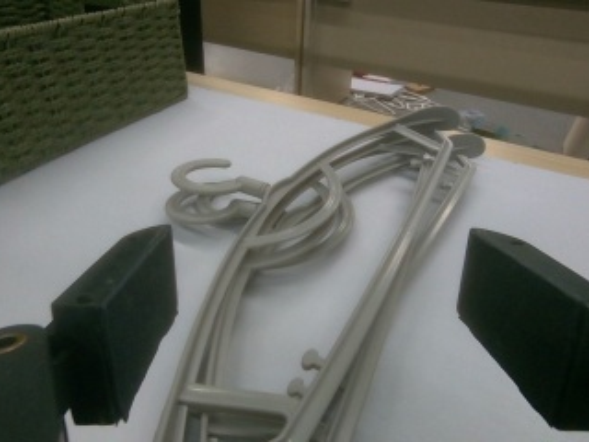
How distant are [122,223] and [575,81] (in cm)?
149.3

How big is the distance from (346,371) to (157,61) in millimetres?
415

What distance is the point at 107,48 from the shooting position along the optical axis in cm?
40.3

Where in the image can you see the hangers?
[394, 277]

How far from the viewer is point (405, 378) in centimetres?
21.4

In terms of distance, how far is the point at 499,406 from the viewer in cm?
20.3

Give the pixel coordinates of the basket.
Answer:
(28,91)

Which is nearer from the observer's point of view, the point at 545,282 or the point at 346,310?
the point at 545,282

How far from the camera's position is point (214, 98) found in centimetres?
52.6

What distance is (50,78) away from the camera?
0.360m

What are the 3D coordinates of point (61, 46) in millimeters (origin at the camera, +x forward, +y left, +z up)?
(361, 216, 161)

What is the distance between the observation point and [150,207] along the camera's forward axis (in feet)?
1.080

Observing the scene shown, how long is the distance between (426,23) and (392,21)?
118 mm

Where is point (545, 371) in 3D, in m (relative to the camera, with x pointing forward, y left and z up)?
(0.077, -0.048, -0.029)

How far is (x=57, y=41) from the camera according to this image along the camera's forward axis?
35.6 cm

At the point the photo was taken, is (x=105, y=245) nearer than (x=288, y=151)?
Yes

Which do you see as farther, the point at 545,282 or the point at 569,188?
the point at 569,188

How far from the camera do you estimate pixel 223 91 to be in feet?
1.947

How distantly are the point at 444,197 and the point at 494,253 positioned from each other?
247mm
